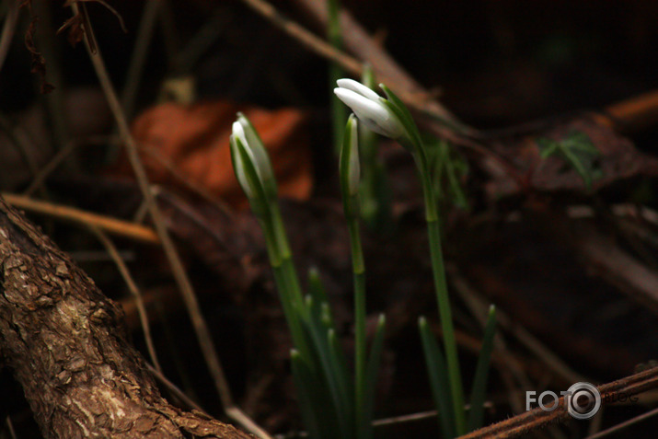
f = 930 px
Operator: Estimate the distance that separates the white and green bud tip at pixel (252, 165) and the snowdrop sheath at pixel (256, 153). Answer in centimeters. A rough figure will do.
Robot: 1 centimetre
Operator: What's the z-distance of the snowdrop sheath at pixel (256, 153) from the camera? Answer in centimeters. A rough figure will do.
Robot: 22 centimetres
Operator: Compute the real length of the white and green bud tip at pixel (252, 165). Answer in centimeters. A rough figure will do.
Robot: 2 centimetres
